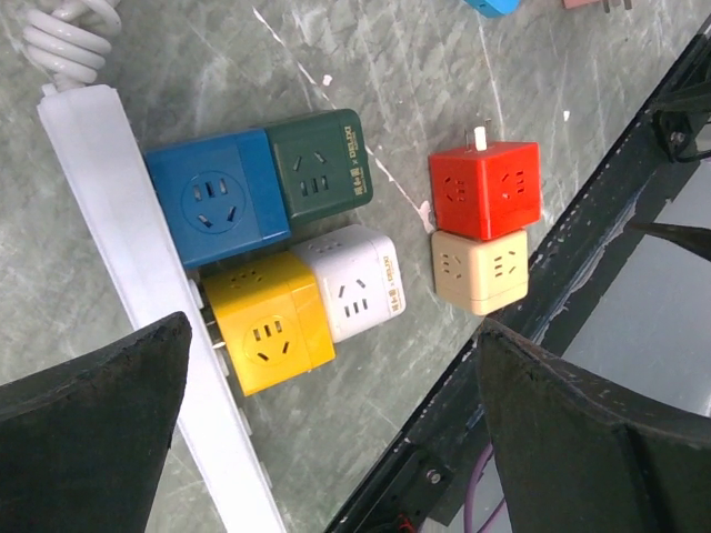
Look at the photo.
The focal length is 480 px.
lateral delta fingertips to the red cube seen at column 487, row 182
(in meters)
0.097 meters right, approximately.

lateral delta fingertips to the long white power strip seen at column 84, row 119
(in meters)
0.101 meters left, approximately.

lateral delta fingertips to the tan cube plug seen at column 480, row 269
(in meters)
0.098 meters right, approximately.

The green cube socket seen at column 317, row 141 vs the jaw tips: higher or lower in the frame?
In the frame, the green cube socket seen at column 317, row 141 appears higher than the jaw tips.

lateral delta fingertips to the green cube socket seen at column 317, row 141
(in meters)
0.015 meters left, approximately.

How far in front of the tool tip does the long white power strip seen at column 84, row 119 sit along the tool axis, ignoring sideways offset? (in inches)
3.3 inches along the approach axis.

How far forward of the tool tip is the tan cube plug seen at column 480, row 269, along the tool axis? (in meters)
0.143 meters more.

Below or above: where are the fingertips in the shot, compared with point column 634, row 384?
In the shot, the fingertips are above point column 634, row 384.

